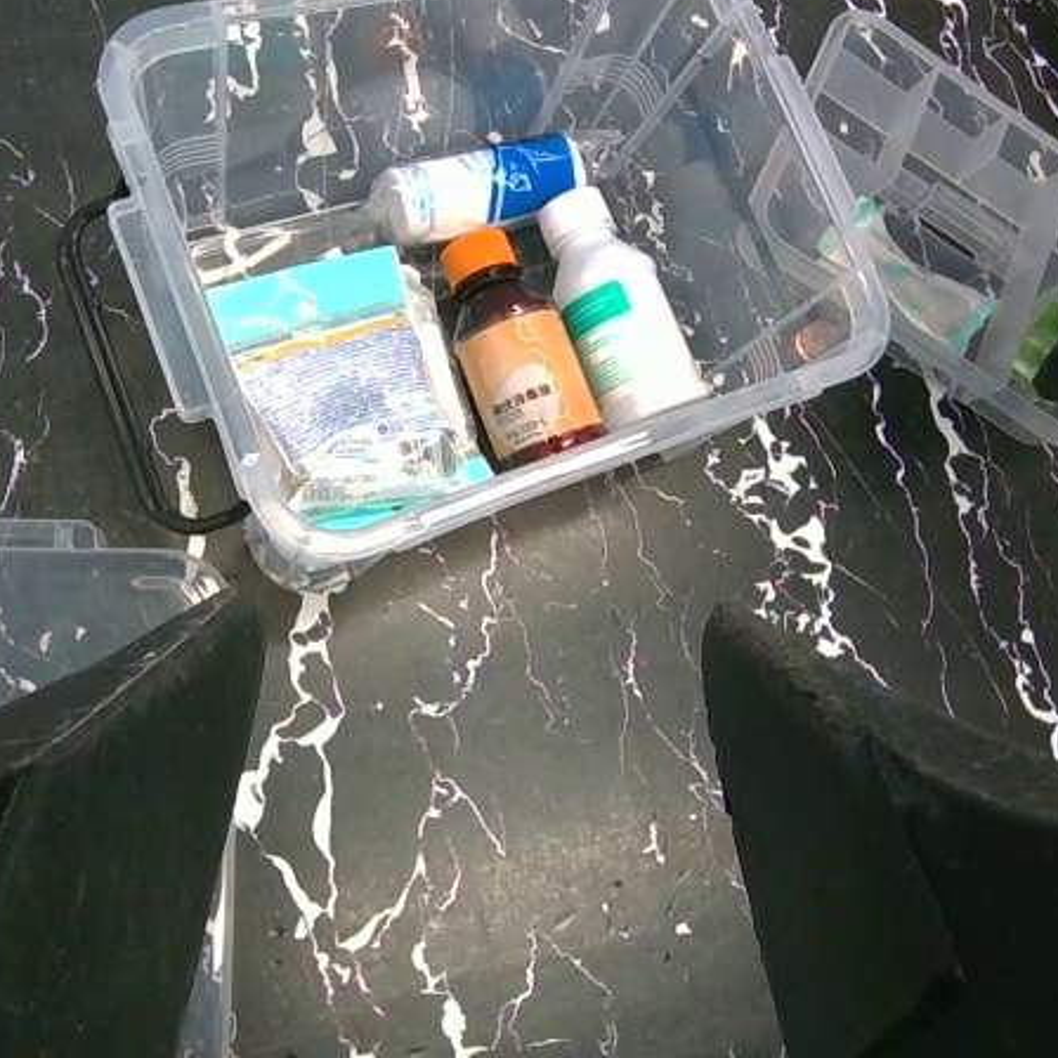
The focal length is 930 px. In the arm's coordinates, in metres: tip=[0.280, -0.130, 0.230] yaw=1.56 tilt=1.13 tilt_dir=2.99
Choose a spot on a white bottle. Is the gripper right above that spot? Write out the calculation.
White bottle: at (608, 291)
Spot straight below the gripper: (327, 674)
Error right in the image ≈ 0.097 m
Error up in the image ≈ 0.148 m
Image right, in the arm's axes = (cos(yaw), sin(yaw)) = (cos(1.56), sin(1.56)) = (0.011, 1.000)
Image up, in the arm's axes = (-sin(yaw), cos(yaw)) = (-1.000, 0.011)
Move = error right * image right + error up * image up = 0.097 * (0.011, 1.000) + 0.148 * (-1.000, 0.011) = (-0.147, 0.099) m
Goal = tip + move = (0.280, -0.130) + (-0.147, 0.099) = (0.133, -0.031) m
Length of the move = sqrt((-0.147)^2 + 0.099^2) = 0.177 m
Lined up (within 0.02 m)? 0.177 >= 0.02, so no
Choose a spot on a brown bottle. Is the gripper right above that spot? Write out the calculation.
Brown bottle: at (513, 348)
Spot straight below the gripper: (327, 674)
Error right in the image ≈ 0.059 m
Error up in the image ≈ 0.120 m
Image right, in the arm's axes = (cos(yaw), sin(yaw)) = (cos(1.56), sin(1.56)) = (0.011, 1.000)
Image up, in the arm's axes = (-sin(yaw), cos(yaw)) = (-1.000, 0.011)
Move = error right * image right + error up * image up = 0.059 * (0.011, 1.000) + 0.120 * (-1.000, 0.011) = (-0.119, 0.060) m
Goal = tip + move = (0.280, -0.130) + (-0.119, 0.060) = (0.161, -0.070) m
Length of the move = sqrt((-0.119)^2 + 0.060^2) = 0.133 m
Lined up (within 0.02 m)? 0.133 >= 0.02, so no
